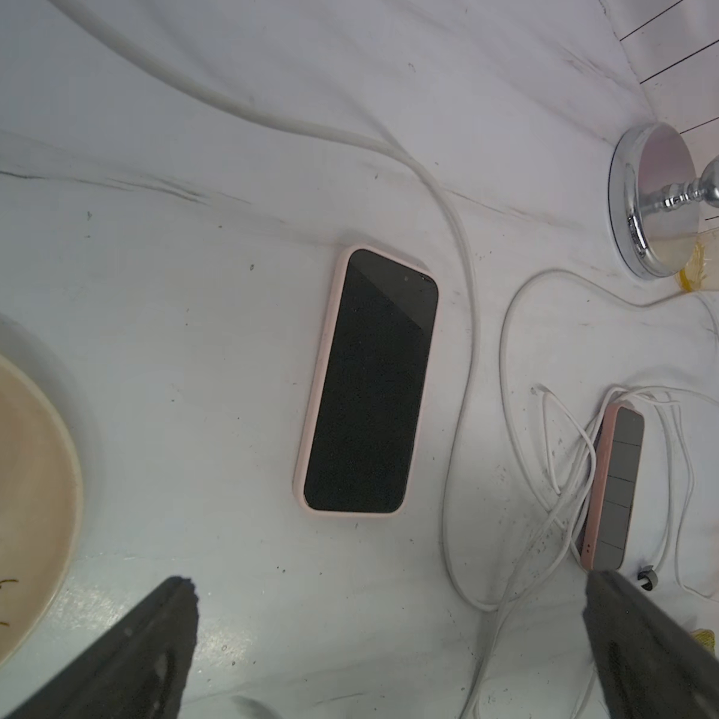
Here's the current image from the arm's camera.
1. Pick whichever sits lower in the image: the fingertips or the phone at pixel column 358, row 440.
the fingertips
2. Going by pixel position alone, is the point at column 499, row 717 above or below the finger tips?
below
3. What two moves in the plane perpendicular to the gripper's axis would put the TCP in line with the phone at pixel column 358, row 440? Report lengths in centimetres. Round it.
1 to the left, then 6 down
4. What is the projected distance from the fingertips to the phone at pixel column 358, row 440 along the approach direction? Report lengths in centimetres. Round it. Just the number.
14
